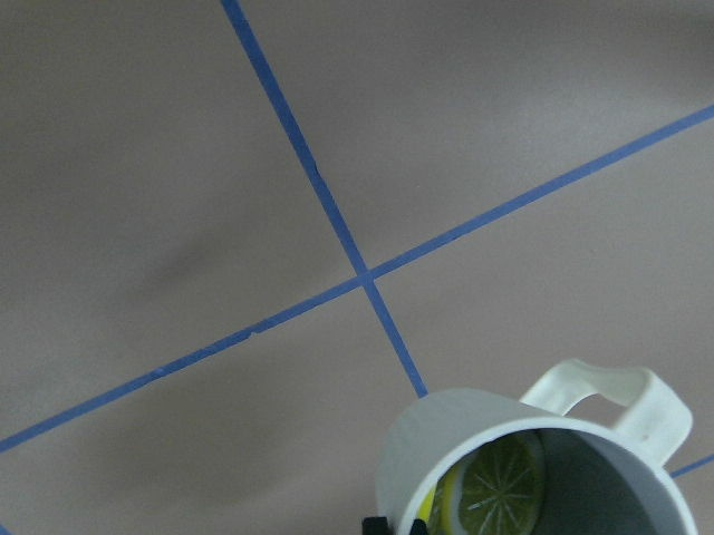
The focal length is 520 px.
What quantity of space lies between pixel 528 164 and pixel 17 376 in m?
0.433

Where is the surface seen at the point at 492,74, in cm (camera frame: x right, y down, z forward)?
(9.7, -14.2, 37.5)

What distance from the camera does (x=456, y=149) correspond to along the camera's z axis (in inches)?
15.44

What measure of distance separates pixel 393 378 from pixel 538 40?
0.966 feet

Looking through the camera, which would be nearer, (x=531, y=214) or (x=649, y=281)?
(x=531, y=214)

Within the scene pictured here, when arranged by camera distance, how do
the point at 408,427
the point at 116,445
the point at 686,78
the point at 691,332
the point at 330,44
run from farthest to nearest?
the point at 691,332 > the point at 116,445 > the point at 686,78 > the point at 330,44 > the point at 408,427

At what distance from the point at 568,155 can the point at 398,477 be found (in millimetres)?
313

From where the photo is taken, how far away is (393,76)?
364mm

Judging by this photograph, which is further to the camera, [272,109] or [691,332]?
[691,332]

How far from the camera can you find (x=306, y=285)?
415mm

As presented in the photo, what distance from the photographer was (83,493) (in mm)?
458

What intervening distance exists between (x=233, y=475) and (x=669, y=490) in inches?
14.92

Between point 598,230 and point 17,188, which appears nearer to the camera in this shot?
point 17,188

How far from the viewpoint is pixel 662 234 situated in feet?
1.483

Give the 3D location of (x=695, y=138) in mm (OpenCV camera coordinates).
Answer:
(275, -108, 421)

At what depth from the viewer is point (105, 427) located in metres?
0.436

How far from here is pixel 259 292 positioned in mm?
411

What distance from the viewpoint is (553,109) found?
39.2cm

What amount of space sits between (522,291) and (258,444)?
0.892 feet

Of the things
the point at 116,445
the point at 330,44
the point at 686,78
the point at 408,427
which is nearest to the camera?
the point at 408,427

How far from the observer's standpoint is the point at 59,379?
1.349 feet

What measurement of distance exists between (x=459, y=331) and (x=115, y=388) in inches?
11.49

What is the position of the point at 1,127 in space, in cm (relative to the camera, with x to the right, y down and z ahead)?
(-23.1, -9.3, 33.5)
